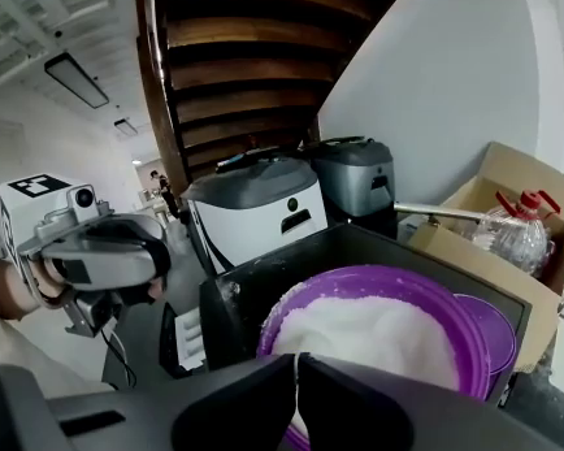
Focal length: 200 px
Query: Range to the point at [368, 160]? Round it.
Result: About 42 inches.
Query: Please report the distance between the lens and the point at [199, 273]. Round it.
Result: About 92 inches.
Query: In terms of depth, which comes first from the camera: the point at [341, 169] or the purple bowl at [371, 273]?
Result: The purple bowl at [371, 273].
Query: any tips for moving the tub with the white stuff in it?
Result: keep it level so nothing spills
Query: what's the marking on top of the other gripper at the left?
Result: black and white square fiducial-style marker
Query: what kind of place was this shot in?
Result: indoor room beside a wooden staircase
Query: Which has the lower depth value, the point at [461, 148] or the point at [432, 361]?
Result: The point at [432, 361].
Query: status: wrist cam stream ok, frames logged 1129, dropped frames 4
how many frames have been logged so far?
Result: 1129 frames have been logged.
